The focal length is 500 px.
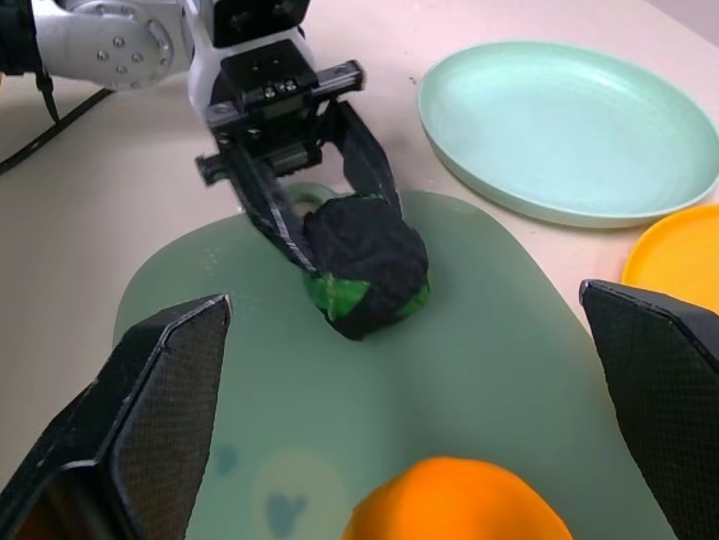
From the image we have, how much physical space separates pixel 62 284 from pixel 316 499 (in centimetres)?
16.2

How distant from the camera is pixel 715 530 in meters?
0.065

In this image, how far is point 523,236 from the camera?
28.6 cm

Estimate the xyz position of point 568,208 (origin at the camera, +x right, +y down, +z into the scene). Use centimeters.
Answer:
(12.4, -3.7, 29.8)

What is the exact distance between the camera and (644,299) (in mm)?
84

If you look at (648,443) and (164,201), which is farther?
(164,201)

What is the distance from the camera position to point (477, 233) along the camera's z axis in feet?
0.926

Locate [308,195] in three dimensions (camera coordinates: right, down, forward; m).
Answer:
(-0.029, -0.042, 0.286)

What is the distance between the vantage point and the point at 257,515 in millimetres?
179

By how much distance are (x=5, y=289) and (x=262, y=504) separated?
16.6 centimetres

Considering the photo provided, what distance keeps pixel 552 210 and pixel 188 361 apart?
9.92 inches

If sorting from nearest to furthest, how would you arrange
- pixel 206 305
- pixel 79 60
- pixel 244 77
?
pixel 206 305, pixel 244 77, pixel 79 60

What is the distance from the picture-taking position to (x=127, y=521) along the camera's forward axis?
0.194 ft

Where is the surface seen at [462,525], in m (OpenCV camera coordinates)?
(0.028, 0.070, 0.136)

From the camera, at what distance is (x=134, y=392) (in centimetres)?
6.3

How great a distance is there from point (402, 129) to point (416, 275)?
16.8cm

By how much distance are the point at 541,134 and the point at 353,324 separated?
226mm

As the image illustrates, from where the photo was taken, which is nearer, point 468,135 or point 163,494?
point 163,494

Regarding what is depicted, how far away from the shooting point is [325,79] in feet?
0.755

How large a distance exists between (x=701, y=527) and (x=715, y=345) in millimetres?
25

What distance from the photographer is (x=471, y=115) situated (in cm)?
36.5

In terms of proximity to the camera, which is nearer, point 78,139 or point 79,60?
point 79,60

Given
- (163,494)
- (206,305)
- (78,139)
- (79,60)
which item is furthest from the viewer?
(78,139)
